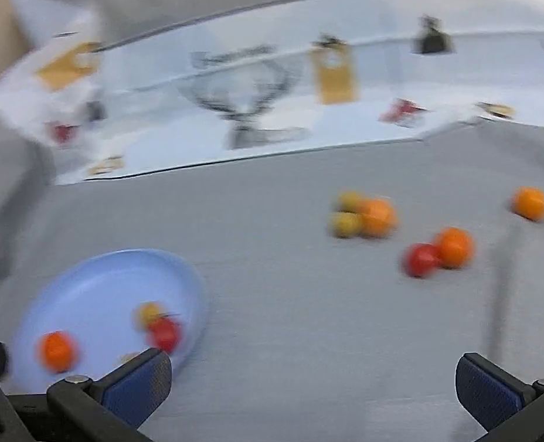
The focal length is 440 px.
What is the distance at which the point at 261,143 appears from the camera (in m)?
0.647

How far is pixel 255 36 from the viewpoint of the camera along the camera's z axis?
664mm

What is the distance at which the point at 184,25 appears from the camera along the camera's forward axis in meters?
0.664

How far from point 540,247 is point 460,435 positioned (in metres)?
0.221

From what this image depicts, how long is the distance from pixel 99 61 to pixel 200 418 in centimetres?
62.4

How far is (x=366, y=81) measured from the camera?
0.674 m

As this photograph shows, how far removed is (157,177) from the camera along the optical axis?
2.047ft

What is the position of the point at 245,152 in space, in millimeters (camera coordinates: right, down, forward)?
(-39, -100, 634)

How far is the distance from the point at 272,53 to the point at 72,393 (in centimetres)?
66.8

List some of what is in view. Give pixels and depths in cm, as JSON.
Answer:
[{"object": "grey cloth", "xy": [319, 315], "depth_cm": 37.1}]

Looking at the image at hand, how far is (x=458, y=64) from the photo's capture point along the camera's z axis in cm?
63.1

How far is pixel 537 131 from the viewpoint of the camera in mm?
525

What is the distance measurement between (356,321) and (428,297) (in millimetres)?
67

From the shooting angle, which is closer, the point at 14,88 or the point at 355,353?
the point at 355,353

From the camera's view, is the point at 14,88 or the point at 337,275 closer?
the point at 337,275

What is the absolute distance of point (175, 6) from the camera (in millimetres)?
652

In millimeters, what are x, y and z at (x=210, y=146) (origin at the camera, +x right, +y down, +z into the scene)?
(-96, -114, 668)

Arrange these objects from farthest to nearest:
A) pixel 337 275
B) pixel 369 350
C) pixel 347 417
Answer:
pixel 337 275
pixel 369 350
pixel 347 417
